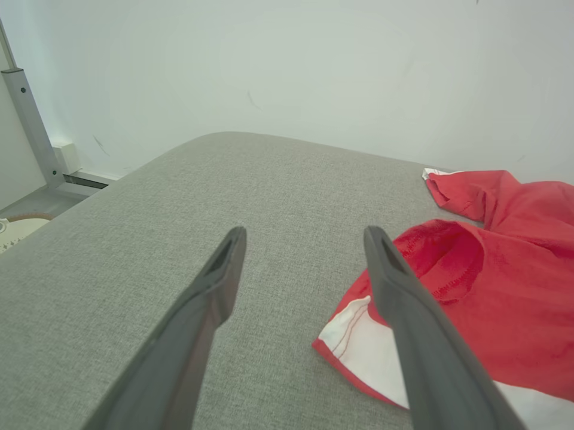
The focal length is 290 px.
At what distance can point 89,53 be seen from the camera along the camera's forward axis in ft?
2.34

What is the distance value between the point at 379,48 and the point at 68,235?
573 mm

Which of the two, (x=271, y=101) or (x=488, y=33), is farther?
(x=271, y=101)

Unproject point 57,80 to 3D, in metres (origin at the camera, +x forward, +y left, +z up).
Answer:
(0.773, 0.601, 0.351)

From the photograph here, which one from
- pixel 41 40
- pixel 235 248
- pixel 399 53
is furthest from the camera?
pixel 41 40

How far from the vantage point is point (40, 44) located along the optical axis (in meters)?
0.74

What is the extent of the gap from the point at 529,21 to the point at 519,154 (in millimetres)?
235

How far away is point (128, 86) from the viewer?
726mm

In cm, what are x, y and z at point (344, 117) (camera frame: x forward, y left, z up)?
(61.9, -12.3, 20.7)

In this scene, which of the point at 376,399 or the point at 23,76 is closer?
the point at 376,399

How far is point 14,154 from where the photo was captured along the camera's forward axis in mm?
733

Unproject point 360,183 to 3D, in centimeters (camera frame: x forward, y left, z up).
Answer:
(36.2, -9.2, 4.0)

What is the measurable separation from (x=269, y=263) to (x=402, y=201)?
0.18m

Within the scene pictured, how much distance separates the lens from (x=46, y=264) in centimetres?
24.4

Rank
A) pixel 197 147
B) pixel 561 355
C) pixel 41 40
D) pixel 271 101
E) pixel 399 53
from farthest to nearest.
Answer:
1. pixel 41 40
2. pixel 271 101
3. pixel 399 53
4. pixel 197 147
5. pixel 561 355

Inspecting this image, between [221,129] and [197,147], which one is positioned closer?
[197,147]

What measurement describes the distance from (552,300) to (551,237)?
6.4cm

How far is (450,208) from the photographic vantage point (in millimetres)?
313

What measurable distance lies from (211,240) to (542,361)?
10.03 inches

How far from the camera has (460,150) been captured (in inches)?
23.05

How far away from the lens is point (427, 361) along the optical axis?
6.2 cm

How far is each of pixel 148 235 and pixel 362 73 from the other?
50.6 centimetres

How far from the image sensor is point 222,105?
2.239 feet
